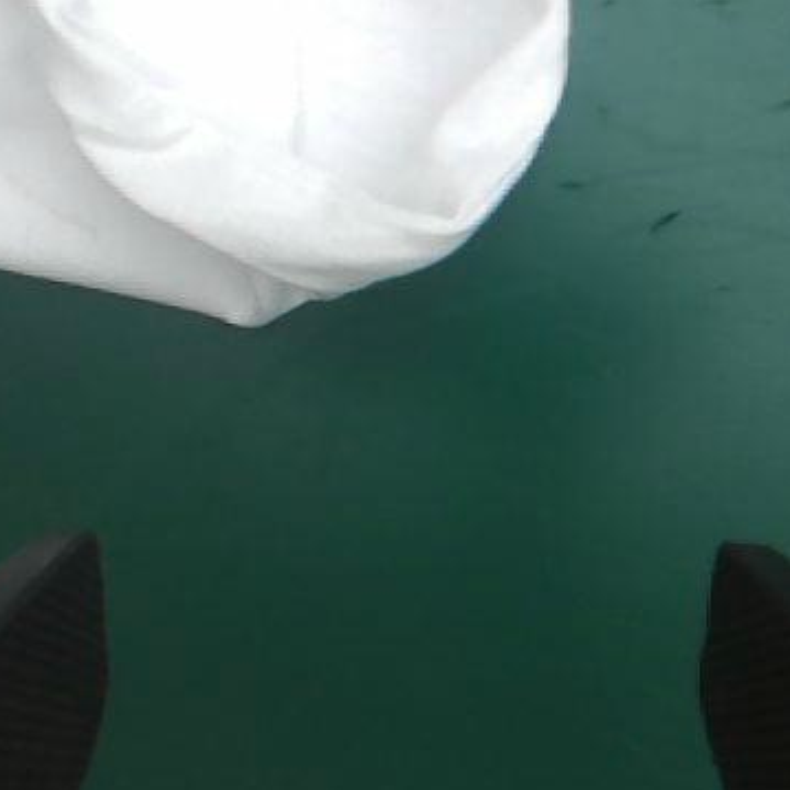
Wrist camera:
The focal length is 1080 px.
[request] how much distance between gripper fingers and the white cloth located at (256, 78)
Options: 0.114 m | 0.054 m | 0.026 m
[reply] 0.114 m
